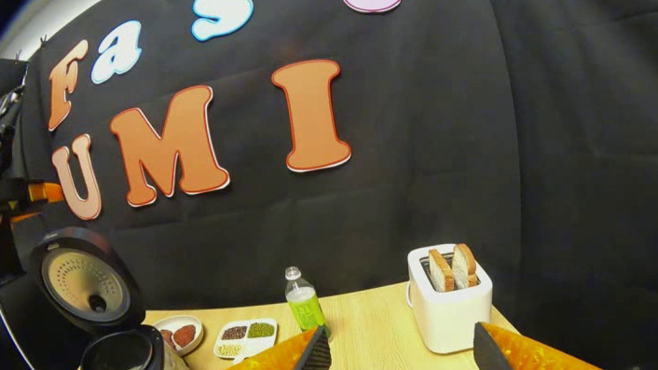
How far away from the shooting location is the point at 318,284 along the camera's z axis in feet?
2.709

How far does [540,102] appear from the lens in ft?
2.042

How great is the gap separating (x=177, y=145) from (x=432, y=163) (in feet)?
2.305

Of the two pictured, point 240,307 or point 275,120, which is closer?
point 275,120

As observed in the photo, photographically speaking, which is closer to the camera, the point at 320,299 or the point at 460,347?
the point at 460,347

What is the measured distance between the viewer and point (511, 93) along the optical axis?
71.1 cm

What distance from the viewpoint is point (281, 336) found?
2.063 feet

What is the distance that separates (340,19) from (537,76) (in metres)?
0.560

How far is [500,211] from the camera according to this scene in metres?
0.776

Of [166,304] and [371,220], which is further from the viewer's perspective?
[166,304]

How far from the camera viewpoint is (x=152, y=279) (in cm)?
83.8

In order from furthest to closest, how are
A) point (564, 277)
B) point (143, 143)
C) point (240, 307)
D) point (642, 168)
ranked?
point (240, 307), point (143, 143), point (564, 277), point (642, 168)

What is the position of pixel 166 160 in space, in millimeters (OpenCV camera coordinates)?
(-467, -81, 755)

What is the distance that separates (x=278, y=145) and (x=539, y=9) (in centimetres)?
82.9

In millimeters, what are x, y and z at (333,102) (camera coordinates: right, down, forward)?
(4, -235, 732)

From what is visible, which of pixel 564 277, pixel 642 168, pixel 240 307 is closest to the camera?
pixel 642 168

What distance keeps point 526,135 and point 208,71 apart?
0.907m

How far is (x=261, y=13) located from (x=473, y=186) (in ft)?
2.695

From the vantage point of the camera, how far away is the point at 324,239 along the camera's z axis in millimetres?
799

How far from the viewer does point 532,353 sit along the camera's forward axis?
0.278 feet

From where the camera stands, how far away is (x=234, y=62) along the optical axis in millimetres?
712

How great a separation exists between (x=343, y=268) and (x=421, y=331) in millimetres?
356

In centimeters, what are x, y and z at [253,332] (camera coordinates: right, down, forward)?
(-21.1, 40.8, 65.1)
